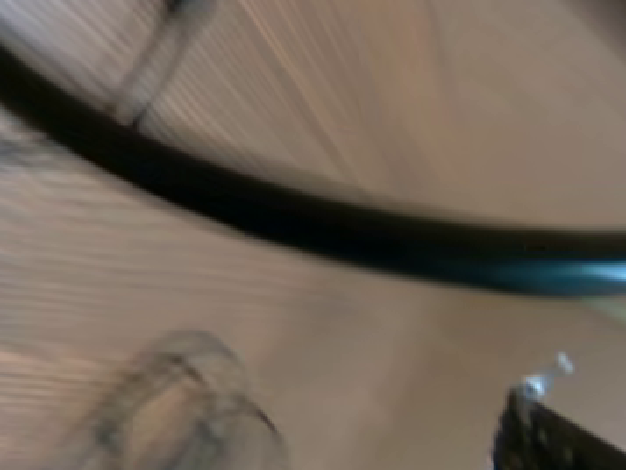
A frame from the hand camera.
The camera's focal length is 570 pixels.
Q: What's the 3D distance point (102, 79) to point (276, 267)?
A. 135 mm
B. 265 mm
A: B
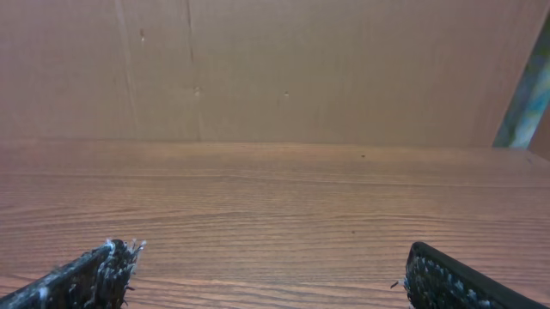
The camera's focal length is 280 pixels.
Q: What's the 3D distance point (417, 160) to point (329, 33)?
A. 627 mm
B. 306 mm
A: B
